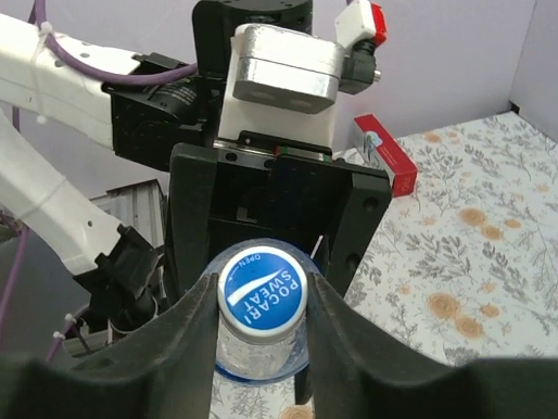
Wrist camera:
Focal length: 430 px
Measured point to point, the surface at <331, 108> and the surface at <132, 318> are 16 inches apart.
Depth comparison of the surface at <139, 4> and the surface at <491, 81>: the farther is the surface at <491, 81>.
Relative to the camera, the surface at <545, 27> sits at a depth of 31 inches.
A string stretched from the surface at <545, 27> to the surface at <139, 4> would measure 28 inches.
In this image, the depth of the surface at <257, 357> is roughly 6 inches.
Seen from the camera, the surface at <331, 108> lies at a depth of 8 inches.
